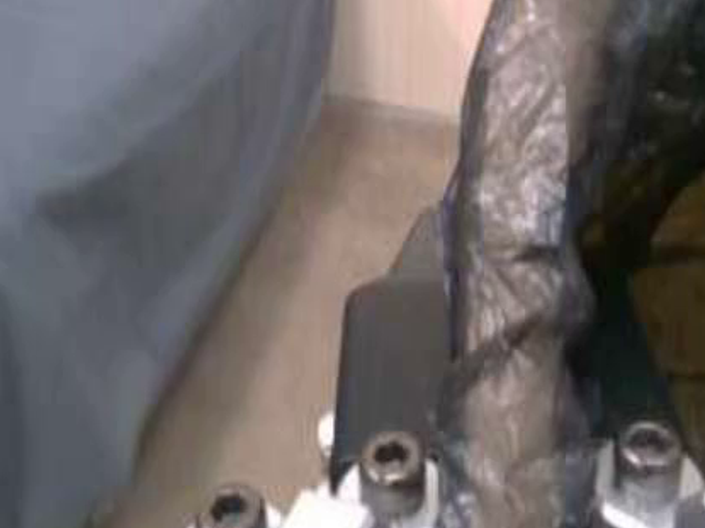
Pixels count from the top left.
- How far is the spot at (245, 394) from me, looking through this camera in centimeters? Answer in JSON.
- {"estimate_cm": 79.2}
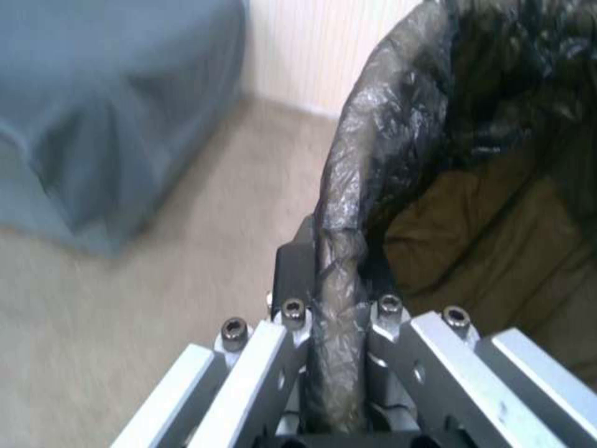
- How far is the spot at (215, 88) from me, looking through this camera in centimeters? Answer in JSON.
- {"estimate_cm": 77.9}
